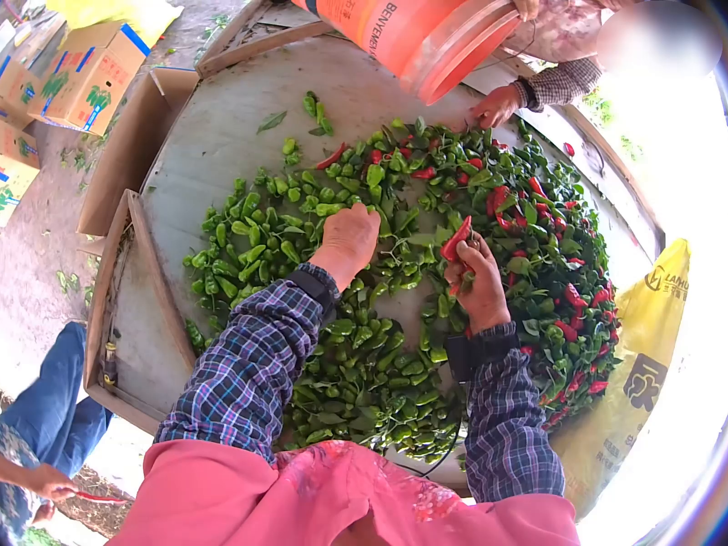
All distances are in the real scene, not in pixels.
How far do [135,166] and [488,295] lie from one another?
0.992 meters

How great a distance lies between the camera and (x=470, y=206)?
0.510 metres

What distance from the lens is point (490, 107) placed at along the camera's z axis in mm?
482

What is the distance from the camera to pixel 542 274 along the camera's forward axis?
16.79 inches

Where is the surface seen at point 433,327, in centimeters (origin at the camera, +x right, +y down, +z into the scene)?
(12.9, 10.0, 49.8)

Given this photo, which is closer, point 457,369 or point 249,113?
point 457,369

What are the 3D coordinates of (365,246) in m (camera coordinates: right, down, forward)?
(0.002, -0.037, 0.387)

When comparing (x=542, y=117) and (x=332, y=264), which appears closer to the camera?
(x=332, y=264)

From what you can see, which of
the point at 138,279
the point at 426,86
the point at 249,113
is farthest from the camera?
the point at 249,113

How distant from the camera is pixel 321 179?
1.568 ft

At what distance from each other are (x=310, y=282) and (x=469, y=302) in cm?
23.1

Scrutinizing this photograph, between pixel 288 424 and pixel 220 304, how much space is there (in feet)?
0.814

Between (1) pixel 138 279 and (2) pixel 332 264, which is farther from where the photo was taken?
(1) pixel 138 279

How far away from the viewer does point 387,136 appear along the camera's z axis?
484mm

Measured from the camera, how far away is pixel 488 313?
0.360 meters

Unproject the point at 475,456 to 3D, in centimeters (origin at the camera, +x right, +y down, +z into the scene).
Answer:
(15.3, 23.8, 28.9)

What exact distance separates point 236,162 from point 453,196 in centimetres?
41.4

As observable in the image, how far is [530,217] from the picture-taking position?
450 millimetres

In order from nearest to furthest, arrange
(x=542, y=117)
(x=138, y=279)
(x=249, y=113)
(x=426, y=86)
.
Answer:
1. (x=426, y=86)
2. (x=138, y=279)
3. (x=249, y=113)
4. (x=542, y=117)

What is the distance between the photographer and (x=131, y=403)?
0.373 metres

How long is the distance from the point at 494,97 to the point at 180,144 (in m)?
0.663

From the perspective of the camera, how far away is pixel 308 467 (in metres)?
0.229

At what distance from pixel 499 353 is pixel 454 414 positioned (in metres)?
0.250
